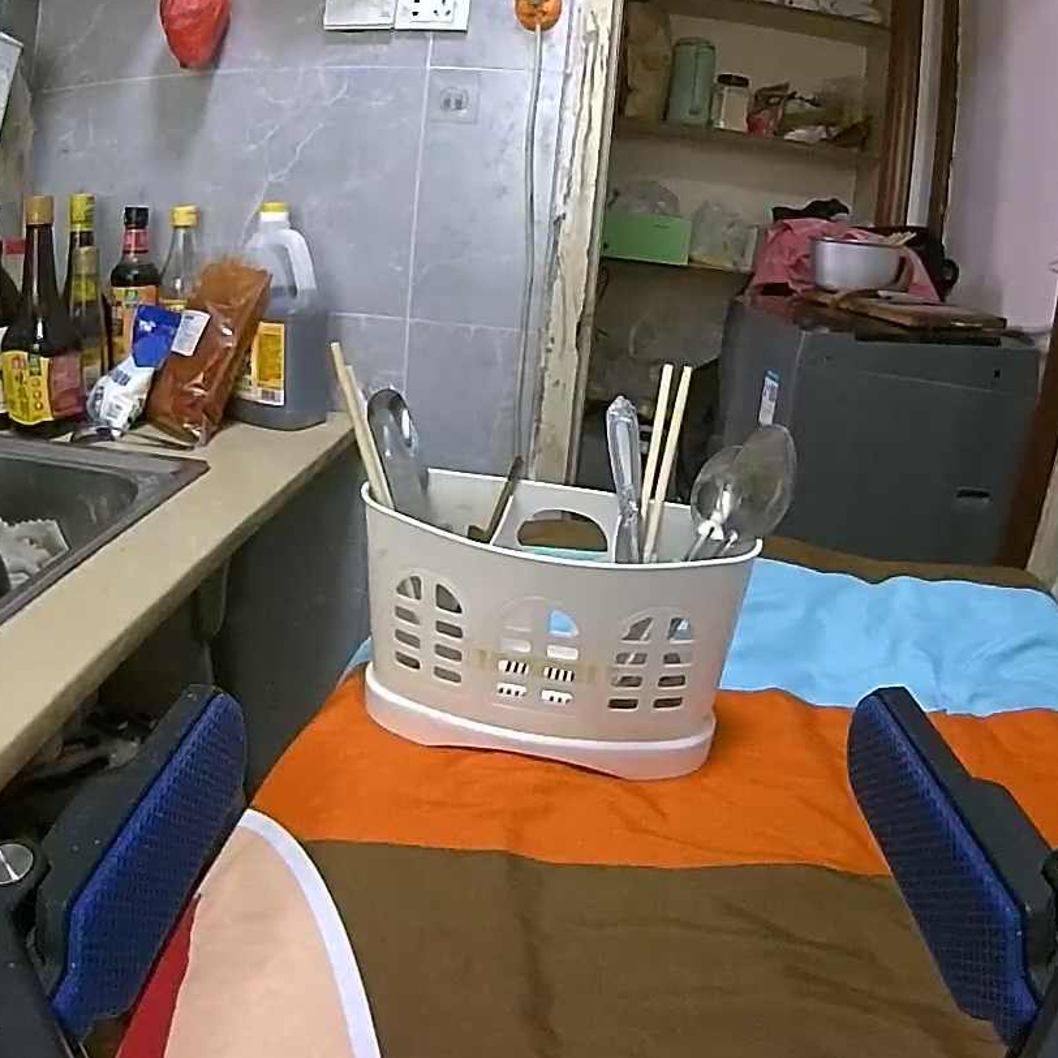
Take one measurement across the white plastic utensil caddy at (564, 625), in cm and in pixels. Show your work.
Physical span ~ 17.5 cm
Edges: (370, 593), (727, 653)
Span in pixels = sqrt((727 - 370)**2 + (653 - 593)**2) = 362 px
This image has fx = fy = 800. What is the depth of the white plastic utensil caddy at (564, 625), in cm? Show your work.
Distance from the camera = focal length * physical span / span in pixels = 800 * 17.5 / 362 = 38.7 cm
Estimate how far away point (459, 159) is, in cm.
85.0
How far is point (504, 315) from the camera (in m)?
0.905
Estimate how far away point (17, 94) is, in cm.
79.1
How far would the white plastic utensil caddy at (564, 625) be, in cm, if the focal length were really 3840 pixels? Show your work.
Distance from the camera = focal length * physical span / span in pixels = 3840 * 17.5 / 362 = 185.6 cm
